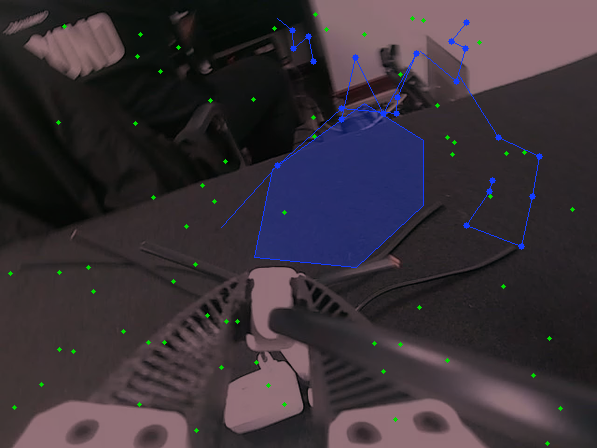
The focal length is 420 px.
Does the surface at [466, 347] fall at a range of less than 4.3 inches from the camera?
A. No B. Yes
A.

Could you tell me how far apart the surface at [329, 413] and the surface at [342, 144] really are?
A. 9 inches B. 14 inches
B.

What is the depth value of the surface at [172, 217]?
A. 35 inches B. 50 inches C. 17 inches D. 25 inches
C.

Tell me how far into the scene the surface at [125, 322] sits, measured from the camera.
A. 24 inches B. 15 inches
B.

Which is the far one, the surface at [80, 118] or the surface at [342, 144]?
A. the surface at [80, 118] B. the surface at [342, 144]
A.

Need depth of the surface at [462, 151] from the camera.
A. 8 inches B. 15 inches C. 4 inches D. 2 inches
B.

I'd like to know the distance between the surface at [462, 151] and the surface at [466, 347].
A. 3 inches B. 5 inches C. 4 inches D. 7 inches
D.

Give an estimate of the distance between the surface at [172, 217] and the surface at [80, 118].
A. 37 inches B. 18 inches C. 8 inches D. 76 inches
C.

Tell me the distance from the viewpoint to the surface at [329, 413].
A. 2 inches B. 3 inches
B.

